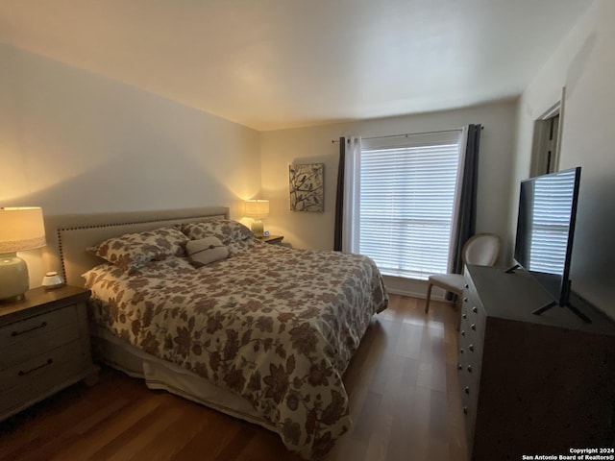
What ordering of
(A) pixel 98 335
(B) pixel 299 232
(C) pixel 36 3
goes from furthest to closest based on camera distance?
(B) pixel 299 232
(A) pixel 98 335
(C) pixel 36 3

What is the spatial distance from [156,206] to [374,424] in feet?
9.02

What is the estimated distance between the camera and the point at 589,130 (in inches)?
55.6

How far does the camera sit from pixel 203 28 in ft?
5.38

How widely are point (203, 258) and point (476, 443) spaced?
2.30m

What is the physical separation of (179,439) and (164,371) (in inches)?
18.0

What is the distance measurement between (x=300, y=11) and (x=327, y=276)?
5.78 feet

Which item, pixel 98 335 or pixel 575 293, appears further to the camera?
pixel 98 335

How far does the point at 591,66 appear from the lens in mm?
1426

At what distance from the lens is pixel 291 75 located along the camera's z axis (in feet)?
7.53

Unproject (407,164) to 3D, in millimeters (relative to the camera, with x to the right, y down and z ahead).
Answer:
(1294, -848, 3512)

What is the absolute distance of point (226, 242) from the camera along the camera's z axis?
10.1 feet

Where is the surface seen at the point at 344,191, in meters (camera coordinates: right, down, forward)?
(0.52, -0.54, 3.81)

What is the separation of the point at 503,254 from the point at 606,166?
202 centimetres

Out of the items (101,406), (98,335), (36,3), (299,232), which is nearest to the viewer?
(36,3)

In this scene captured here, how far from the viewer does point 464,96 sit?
279 centimetres

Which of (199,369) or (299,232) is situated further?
(299,232)

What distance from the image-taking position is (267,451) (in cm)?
146

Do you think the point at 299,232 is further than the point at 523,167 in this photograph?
Yes

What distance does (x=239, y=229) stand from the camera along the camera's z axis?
3.33 meters

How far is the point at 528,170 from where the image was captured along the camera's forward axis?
237 cm

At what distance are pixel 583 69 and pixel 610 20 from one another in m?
0.27

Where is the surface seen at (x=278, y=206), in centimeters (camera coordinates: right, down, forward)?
(-47, -40, 441)
